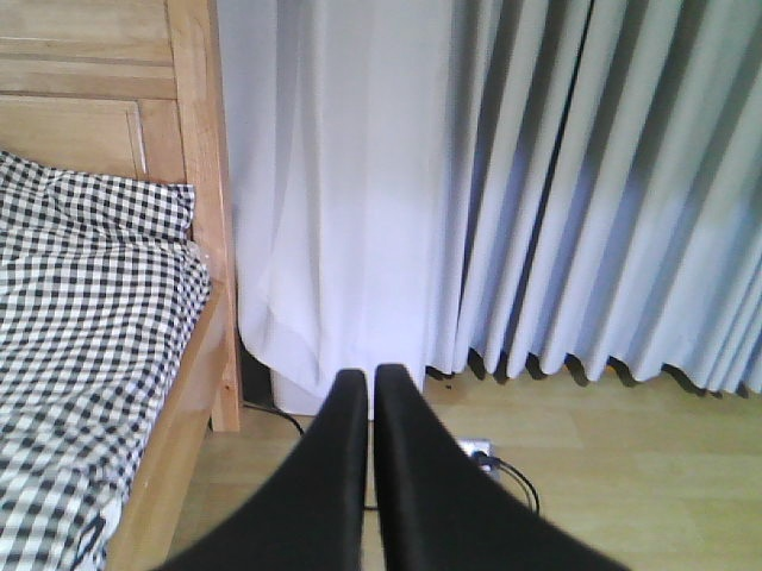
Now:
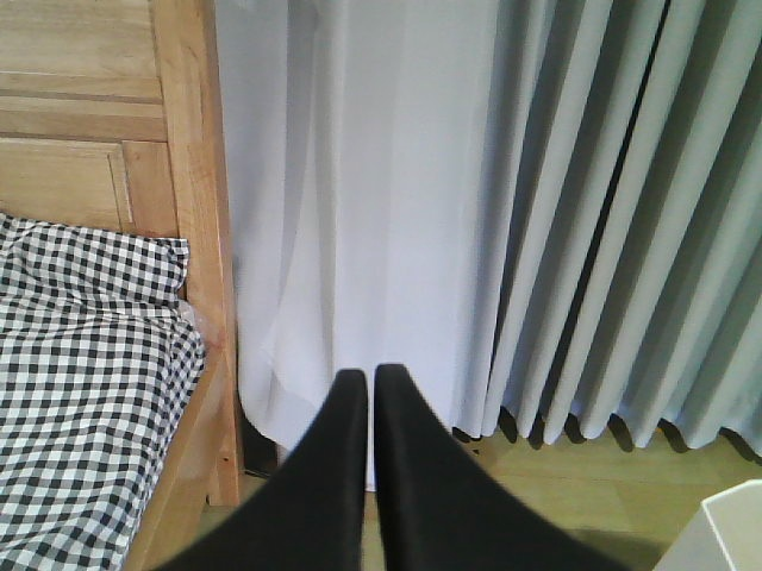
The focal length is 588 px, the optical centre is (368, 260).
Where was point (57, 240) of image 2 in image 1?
[83, 185]
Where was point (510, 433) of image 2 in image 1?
[478, 371]
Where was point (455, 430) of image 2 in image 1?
[430, 370]
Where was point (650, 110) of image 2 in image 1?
[587, 74]
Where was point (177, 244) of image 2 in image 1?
[185, 189]
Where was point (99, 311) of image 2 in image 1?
[121, 242]
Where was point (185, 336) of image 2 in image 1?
[193, 266]
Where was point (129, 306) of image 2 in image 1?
[145, 240]
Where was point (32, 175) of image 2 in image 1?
[61, 129]
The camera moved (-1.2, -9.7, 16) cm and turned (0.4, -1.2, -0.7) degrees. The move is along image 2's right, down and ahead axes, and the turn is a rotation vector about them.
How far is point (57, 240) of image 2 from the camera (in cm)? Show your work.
In image 1: (83, 185)
Lens distortion: small
Without the rotation = (83, 185) rotated by (-0.4, 1.2, 0.7) degrees = (99, 187)
Parallax in y = 187 - 240 = -53 px
Pixels from centre = 187 - 260 = -73 px
Depth = (focal length * move down - pixels from centre * move ahead) / parallax = (588 * (-9.7) - (-73) * 16) / (-53) = (-5703.6 - (-1168)) / (-53) = -4535.6 / (-53) = 85.6 cm
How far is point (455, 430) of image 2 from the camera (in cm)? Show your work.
In image 1: (430, 370)
Lens distortion: small
Without the rotation = (430, 370) rotated by (-0.4, 1.2, 0.7) degrees = (441, 375)
Parallax in y = 375 - 430 = -55 px
Pixels from centre = 375 - 260 = 115 px
Depth = (focal length * move down - pixels from centre * move ahead) / parallax = (588 * (-9.7) - 115 * 16) / (-55) = (-5703.6 - 1840) / (-55) = -7543.6 / (-55) = 137.2 cm
